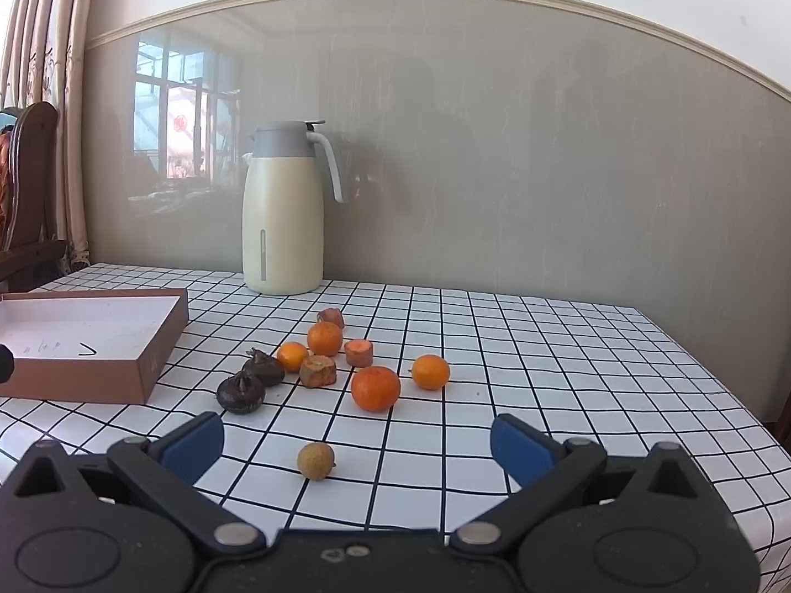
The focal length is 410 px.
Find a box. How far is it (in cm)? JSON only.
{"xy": [79, 346], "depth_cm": 43.1}
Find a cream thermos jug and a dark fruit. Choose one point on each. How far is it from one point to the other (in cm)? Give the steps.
Cream thermos jug: at (284, 189), depth ≈ 59.0 cm
Dark fruit: at (241, 393), depth ≈ 33.8 cm
Difference across the image ≈ 25.8 cm
Depth difference = 59.0 - 33.8 = 25.2 cm
Straight-line distance = sqrt(difference across the image^2 + depth difference^2) = sqrt(25.8^2 + 25.2^2) = 36.1 cm
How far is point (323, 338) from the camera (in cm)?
44.4
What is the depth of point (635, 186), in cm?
60.1
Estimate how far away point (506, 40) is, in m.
0.56
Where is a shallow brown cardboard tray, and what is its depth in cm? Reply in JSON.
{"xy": [85, 379], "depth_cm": 32.1}
